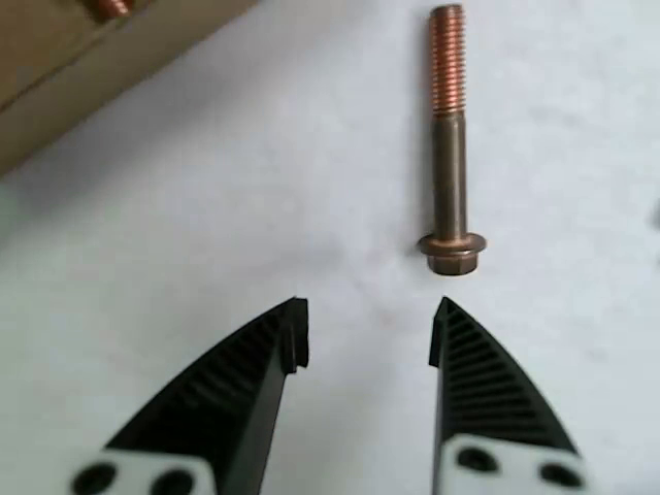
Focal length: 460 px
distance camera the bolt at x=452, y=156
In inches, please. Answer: 5.6
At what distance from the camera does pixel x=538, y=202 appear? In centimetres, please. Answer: 15.5
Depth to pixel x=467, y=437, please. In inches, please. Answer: 3.1
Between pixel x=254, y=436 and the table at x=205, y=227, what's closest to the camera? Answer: pixel x=254, y=436
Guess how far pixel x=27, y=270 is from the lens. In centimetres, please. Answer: 16.9
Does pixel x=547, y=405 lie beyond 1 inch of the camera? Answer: Yes.
